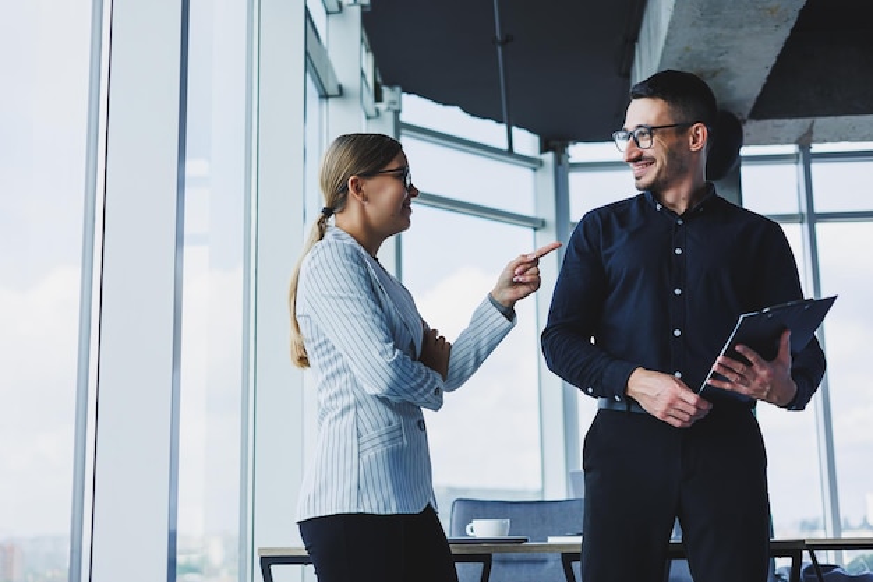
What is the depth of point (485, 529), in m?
3.14
